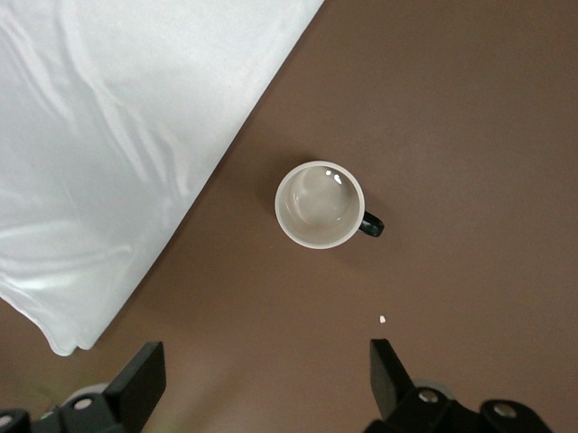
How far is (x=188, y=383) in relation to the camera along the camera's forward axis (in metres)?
0.537

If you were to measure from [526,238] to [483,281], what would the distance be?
0.245 ft

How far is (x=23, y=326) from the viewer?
0.556 m

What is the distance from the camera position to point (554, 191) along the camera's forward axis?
417mm

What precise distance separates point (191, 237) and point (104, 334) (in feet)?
0.723

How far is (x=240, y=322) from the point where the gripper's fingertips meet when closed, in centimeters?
35.9

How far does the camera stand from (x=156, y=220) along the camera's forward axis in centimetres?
48.7

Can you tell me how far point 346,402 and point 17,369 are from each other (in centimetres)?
53.9

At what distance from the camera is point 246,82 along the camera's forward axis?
438mm

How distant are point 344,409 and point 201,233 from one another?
1.088 feet

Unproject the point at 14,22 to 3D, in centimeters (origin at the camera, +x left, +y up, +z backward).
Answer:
(36.6, 26.0, -46.1)

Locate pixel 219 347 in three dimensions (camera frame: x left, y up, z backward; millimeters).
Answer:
(106, -193, -518)

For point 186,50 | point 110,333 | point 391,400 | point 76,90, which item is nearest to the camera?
point 391,400

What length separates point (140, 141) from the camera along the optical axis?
470mm

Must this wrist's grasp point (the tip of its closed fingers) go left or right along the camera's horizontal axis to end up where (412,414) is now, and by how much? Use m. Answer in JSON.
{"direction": "right", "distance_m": 0.044}

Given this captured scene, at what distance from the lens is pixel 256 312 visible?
0.499 metres

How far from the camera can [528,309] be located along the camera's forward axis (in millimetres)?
447

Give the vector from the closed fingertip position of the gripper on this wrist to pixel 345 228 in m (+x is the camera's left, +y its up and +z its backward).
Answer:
(-0.072, 0.048, -0.233)

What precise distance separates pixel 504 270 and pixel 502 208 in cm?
8.0

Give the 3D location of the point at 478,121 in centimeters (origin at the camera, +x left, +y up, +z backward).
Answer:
(-22.3, 11.5, -41.3)

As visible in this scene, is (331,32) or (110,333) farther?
(110,333)

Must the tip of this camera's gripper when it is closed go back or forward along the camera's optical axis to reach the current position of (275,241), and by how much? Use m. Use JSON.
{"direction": "forward", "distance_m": 0.312}

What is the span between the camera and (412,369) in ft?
1.588

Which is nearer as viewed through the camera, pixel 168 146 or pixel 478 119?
pixel 478 119

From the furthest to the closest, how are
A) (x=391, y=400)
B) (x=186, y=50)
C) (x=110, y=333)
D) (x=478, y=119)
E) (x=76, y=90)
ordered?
1. (x=110, y=333)
2. (x=76, y=90)
3. (x=186, y=50)
4. (x=478, y=119)
5. (x=391, y=400)

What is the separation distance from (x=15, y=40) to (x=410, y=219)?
1.887ft
